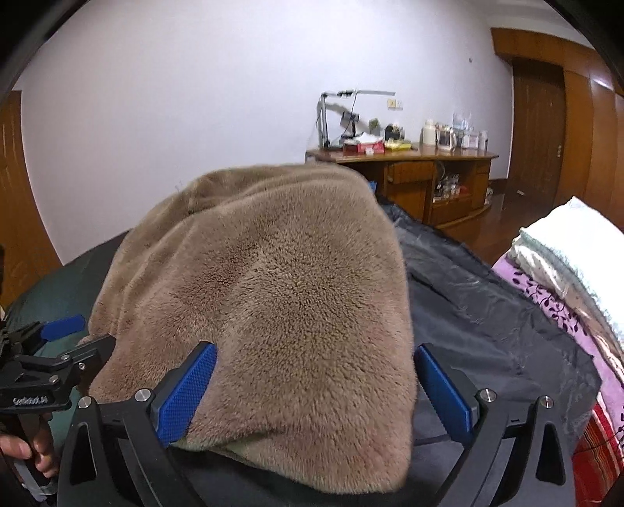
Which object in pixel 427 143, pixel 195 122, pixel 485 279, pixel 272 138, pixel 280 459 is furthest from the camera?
pixel 427 143

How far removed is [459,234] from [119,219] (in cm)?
270.5

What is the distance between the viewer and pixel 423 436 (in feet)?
0.39

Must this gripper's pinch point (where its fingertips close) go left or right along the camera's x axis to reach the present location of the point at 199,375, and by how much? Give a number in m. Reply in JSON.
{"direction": "left", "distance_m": 0.050}

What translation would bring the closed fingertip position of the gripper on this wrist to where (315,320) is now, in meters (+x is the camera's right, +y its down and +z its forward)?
(-0.001, -0.017, -0.030)

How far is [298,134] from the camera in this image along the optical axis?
1564mm

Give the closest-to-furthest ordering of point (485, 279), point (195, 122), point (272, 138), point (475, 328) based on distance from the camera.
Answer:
point (475, 328) < point (485, 279) < point (195, 122) < point (272, 138)

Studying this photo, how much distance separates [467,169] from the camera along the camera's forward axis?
5.807 feet

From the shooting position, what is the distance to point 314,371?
0.09 m

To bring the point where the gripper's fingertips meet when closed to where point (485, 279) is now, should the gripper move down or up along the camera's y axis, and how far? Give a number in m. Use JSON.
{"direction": "up", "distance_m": 0.031}

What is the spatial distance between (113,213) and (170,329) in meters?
1.90

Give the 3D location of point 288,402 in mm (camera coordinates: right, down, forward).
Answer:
(-10, 49, 82)

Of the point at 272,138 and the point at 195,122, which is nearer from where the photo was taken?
the point at 195,122

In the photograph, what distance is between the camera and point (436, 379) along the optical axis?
0.268ft

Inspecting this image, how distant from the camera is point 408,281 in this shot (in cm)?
23.9

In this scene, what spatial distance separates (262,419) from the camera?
0.08 meters

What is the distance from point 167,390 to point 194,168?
1.74 m

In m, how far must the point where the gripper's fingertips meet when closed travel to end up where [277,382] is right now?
0.05

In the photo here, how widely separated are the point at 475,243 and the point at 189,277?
79.81 inches

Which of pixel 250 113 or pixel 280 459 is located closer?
pixel 280 459

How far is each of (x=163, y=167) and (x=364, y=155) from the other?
1373 mm

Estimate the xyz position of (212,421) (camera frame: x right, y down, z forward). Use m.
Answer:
(-0.043, 0.062, 0.080)

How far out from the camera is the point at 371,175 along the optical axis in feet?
4.89

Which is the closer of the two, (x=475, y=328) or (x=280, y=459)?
(x=280, y=459)

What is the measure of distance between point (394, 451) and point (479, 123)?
3.41m

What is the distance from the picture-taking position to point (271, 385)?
0.284 ft

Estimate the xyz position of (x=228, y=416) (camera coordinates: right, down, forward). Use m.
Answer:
(-0.035, 0.058, 0.081)
